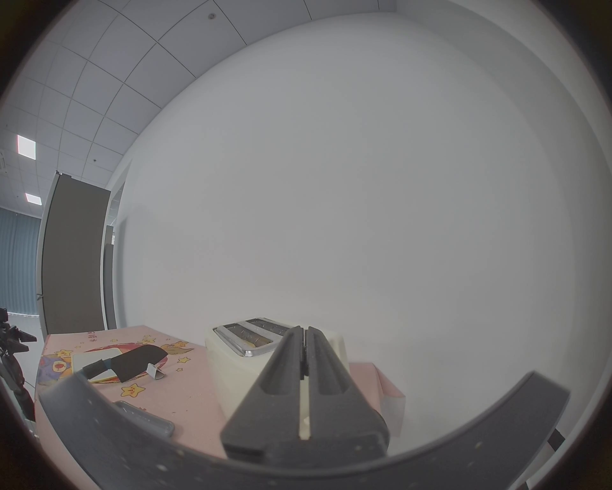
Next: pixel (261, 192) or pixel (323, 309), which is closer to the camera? pixel (323, 309)
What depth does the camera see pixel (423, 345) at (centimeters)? 29.0 centimeters
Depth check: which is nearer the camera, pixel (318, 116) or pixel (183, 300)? pixel (318, 116)
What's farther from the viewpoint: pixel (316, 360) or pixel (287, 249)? pixel (287, 249)
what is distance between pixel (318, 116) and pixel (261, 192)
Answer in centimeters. 31.1 centimeters
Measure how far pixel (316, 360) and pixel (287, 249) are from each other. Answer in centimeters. 37.0 centimeters
